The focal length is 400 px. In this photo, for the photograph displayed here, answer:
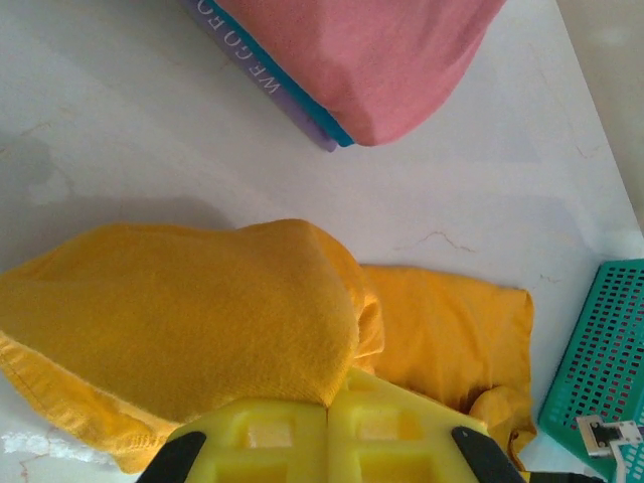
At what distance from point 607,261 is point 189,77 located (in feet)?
2.28

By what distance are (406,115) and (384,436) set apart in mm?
161

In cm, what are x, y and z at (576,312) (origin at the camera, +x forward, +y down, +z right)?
(58.5, 10.7, 37.9)

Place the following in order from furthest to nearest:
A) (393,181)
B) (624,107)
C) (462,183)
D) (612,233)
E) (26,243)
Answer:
(612,233) → (624,107) → (462,183) → (393,181) → (26,243)

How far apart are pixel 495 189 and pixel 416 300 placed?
6.02 inches

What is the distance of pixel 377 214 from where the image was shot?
300mm

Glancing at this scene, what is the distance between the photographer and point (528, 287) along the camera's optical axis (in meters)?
0.47

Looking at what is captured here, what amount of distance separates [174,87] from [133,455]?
0.18 metres

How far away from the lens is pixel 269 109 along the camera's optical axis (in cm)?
23.2

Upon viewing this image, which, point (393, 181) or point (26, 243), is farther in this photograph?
point (393, 181)

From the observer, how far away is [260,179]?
0.23 meters

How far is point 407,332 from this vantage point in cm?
32.6

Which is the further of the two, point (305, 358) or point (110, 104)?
point (110, 104)

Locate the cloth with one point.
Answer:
(182, 322)

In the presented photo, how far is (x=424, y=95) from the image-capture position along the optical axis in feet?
0.64

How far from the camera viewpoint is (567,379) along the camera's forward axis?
1.805 feet

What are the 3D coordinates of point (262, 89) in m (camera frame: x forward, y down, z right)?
(0.223, -0.086, -0.034)

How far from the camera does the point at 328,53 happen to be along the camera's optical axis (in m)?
0.16
